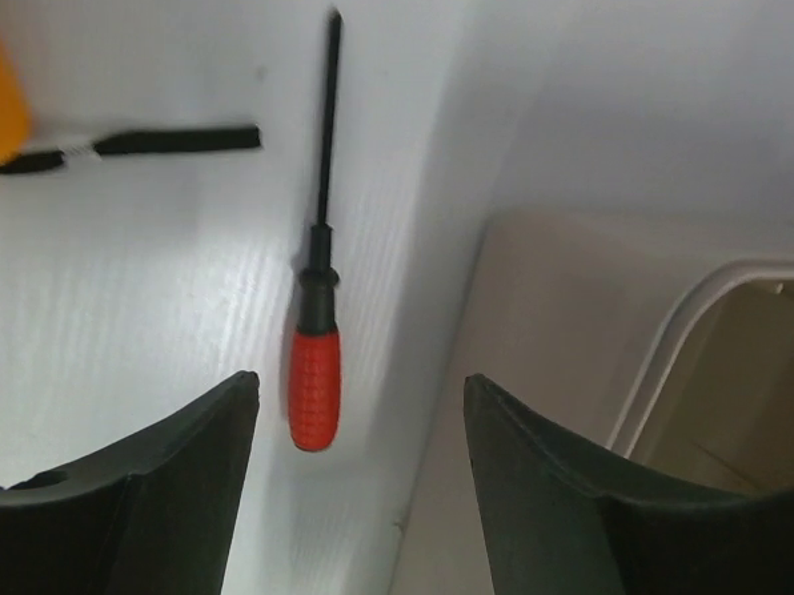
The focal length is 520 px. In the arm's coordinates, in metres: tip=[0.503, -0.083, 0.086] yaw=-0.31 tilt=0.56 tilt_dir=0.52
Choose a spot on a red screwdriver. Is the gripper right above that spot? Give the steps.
Red screwdriver: at (316, 356)
Where the gripper would land: (299, 300)
Error right in the picture ≈ 0.004 m
Error up in the picture ≈ -0.022 m
Picture right, in the arm's axes = (cos(yaw), sin(yaw)) = (cos(-0.31), sin(-0.31)) = (0.952, -0.305)
Picture up, in the arm's axes = (-sin(yaw), cos(yaw)) = (0.305, 0.952)
Move = error right × picture right + error up × picture up = 0.004 × (0.952, -0.305) + (-0.022) × (0.305, 0.952) = (-0.003, -0.022) m
New position = tip + move = (0.503, -0.083) + (-0.003, -0.022) = (0.500, -0.105) m
Length of the move = √((-0.003)² + (-0.022)²) = 0.022 m
Lined up (within 0.02 m)? 0.022 ≥ 0.02, so no
